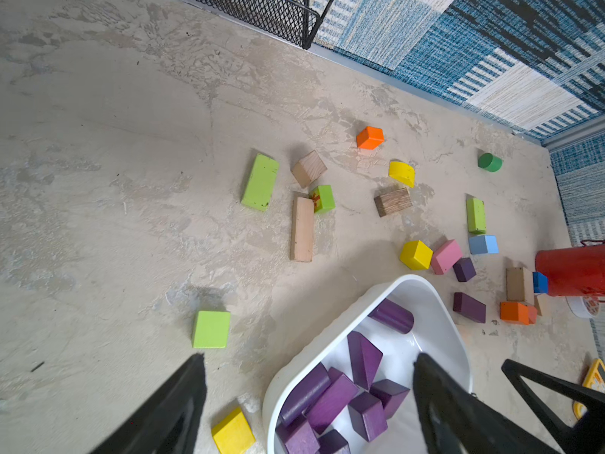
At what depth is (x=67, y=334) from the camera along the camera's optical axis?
8.68 inches

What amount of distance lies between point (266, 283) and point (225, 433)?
0.427 ft

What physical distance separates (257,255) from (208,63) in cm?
23.3

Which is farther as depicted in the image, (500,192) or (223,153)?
(500,192)

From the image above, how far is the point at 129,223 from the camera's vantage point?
0.252 metres

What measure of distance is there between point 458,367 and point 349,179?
26.4 cm

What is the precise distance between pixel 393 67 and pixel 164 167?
440 mm

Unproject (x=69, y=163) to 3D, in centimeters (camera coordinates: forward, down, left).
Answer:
(24.3, -5.6, 21.8)

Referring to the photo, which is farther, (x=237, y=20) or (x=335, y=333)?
(x=237, y=20)

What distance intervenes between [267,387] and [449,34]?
566 millimetres

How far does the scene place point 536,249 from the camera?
52.6cm

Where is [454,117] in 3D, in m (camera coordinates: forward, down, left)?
(0.502, -0.209, -0.310)

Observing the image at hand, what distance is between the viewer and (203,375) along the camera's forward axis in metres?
0.095

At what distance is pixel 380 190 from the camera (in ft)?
1.266

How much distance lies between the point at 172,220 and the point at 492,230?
0.542 metres

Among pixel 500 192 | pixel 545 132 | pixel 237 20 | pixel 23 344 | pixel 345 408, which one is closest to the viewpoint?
pixel 23 344

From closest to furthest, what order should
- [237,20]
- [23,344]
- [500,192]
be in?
1. [23,344]
2. [237,20]
3. [500,192]

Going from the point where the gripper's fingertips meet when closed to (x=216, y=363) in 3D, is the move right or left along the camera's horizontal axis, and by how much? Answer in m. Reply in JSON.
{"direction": "left", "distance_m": 0.088}

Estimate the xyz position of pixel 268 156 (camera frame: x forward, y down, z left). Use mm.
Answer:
(323, -84, 43)

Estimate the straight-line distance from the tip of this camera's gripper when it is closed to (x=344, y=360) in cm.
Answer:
23.9

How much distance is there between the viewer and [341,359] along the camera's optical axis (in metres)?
0.307

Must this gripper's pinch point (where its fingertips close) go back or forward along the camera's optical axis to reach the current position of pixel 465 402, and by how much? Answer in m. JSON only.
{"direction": "back", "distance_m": 0.028}

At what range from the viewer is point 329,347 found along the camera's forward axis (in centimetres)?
23.8

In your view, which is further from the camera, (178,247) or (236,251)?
(236,251)

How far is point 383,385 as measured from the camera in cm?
30.6

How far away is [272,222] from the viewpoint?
30.8 centimetres

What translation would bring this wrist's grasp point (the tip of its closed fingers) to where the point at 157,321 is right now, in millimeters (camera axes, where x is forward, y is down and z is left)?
(149, 35, 139)
